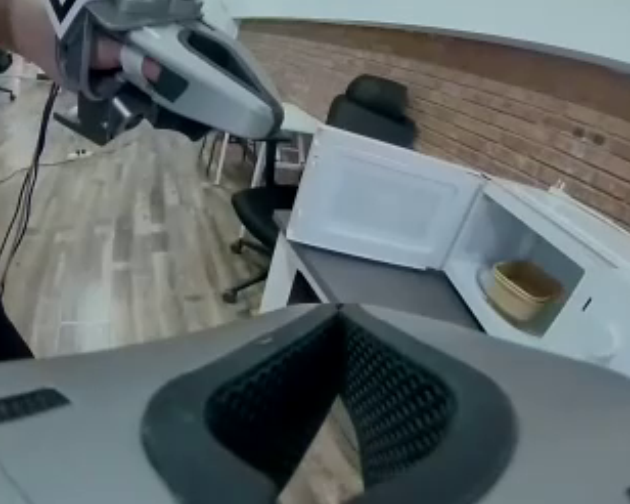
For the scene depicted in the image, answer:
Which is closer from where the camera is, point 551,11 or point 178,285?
point 551,11

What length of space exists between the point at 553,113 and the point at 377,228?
2.551ft

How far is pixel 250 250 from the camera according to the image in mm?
1721

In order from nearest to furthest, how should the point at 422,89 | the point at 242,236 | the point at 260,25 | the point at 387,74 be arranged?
1. the point at 422,89
2. the point at 387,74
3. the point at 242,236
4. the point at 260,25

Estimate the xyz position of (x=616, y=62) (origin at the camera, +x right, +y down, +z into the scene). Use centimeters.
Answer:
(82.9, -44.8, 50.0)

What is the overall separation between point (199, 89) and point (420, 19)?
4.293 feet

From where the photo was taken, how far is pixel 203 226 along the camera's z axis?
175.9 centimetres

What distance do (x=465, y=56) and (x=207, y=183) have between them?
72.25 inches

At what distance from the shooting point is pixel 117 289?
122.0cm

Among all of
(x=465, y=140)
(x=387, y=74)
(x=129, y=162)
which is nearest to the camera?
(x=465, y=140)

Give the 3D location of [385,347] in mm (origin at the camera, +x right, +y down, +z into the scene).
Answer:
(21, 30, 96)

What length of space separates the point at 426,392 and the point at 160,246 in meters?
1.63

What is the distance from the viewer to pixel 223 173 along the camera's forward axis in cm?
233.7

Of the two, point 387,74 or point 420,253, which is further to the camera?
point 387,74

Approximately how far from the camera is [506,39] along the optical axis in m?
0.76

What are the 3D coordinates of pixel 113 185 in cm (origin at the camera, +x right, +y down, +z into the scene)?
(-125.5, -33.9, 174.3)

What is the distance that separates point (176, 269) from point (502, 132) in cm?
149.6

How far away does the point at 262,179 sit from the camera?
1483 mm

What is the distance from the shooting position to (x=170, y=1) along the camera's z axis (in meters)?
0.15

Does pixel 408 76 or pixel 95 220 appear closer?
pixel 408 76

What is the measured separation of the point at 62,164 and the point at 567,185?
2.62 m

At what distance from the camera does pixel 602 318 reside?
29.1cm

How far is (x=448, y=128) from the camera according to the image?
1.12 metres
